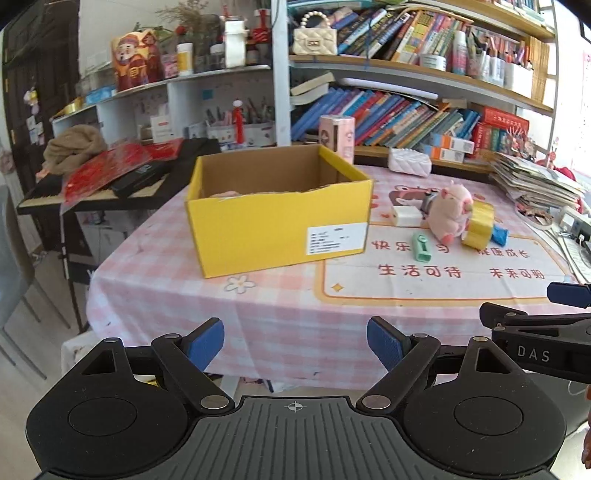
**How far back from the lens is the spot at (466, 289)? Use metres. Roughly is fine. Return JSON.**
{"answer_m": 0.33}

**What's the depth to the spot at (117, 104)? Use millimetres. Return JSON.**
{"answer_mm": 893}

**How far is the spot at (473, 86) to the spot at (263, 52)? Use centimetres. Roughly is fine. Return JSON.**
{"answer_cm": 69}

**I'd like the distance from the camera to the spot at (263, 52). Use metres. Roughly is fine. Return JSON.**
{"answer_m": 0.71}

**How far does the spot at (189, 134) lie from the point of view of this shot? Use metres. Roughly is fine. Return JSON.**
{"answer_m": 0.90}

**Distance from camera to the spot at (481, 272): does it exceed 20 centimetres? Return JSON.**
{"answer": true}

